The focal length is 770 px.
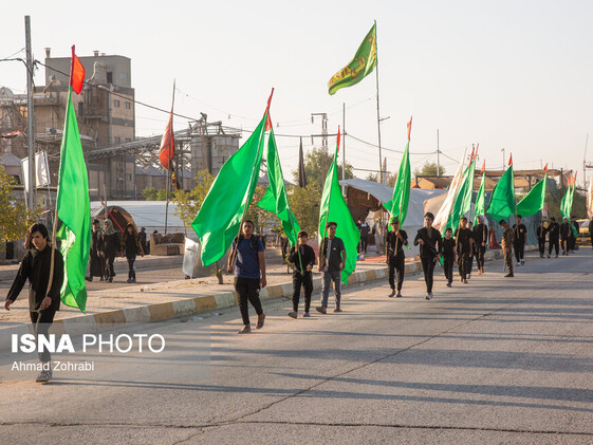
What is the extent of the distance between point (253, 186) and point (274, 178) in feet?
7.16

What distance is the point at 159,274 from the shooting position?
78.9ft

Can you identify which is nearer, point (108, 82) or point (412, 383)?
point (412, 383)

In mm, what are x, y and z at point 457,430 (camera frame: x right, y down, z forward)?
(1129, 1463, 5372)

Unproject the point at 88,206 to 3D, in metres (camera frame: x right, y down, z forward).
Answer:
(-2.58, -0.20, 9.59)

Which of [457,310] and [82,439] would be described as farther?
[457,310]

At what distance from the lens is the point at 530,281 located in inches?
757

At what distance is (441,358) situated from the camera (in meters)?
8.37

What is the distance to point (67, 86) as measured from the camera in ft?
236

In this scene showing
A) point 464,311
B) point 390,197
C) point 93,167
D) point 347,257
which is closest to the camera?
point 464,311

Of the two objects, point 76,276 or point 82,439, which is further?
point 76,276

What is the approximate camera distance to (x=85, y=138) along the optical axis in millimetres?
70113

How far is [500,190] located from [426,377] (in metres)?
18.7

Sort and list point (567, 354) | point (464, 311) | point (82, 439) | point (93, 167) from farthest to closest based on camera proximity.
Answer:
1. point (93, 167)
2. point (464, 311)
3. point (567, 354)
4. point (82, 439)

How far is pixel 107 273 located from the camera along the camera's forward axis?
20.8 meters

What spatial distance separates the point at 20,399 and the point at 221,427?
7.51 ft

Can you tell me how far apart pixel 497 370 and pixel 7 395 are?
15.4 ft

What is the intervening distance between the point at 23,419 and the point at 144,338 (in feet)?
15.5

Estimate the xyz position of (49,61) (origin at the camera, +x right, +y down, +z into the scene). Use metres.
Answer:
(-24.53, -15.94, 76.73)

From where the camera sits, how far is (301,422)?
5.71 metres

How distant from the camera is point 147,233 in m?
51.5

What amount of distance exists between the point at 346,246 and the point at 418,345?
6.57 m

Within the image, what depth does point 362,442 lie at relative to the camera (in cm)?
513
